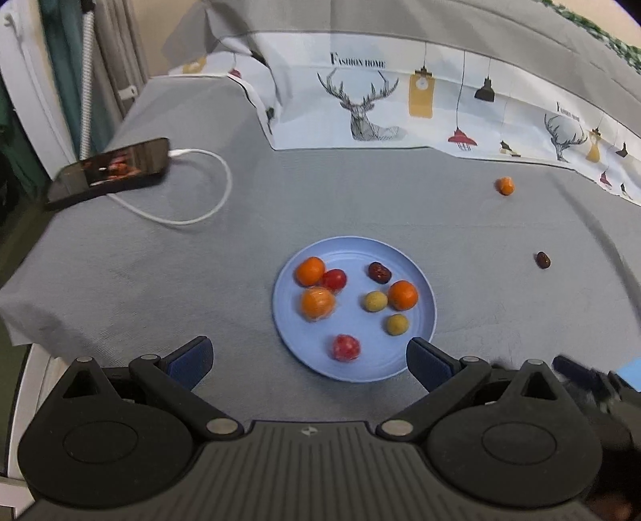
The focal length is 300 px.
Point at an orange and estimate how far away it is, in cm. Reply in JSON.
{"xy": [401, 295], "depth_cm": 34.5}
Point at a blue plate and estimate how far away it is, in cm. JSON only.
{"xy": [381, 359], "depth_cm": 32.4}
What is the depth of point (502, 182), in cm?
49.8
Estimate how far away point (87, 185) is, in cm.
24.5
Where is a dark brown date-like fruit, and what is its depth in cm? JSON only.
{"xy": [379, 273], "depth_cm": 37.7}
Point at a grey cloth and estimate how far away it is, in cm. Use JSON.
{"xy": [114, 286], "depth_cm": 21.6}
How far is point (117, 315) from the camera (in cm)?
20.9
